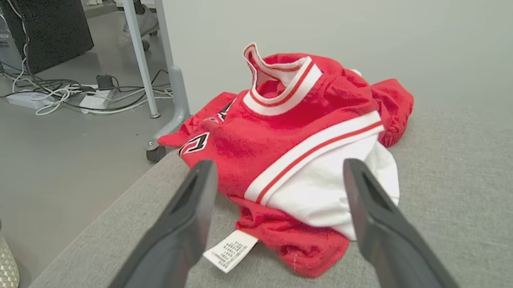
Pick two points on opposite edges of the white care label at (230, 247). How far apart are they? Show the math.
True size ~ 2.9 cm
Endpoints: (215, 264), (245, 233)
Size in pixels = sqrt((245 - 215)**2 + (264 - 233)**2) = 43 px
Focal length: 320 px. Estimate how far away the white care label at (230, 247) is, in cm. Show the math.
Distance from the camera = focal length * true size / size in pixels = 320 * 2.9 / 43 = 21.6 cm
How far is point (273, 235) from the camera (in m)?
0.20
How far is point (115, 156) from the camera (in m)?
1.08
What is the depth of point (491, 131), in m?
0.36
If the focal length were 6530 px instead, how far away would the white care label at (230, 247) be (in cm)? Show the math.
Distance from the camera = focal length * true size / size in pixels = 6530 * 2.9 / 43 = 440.4 cm
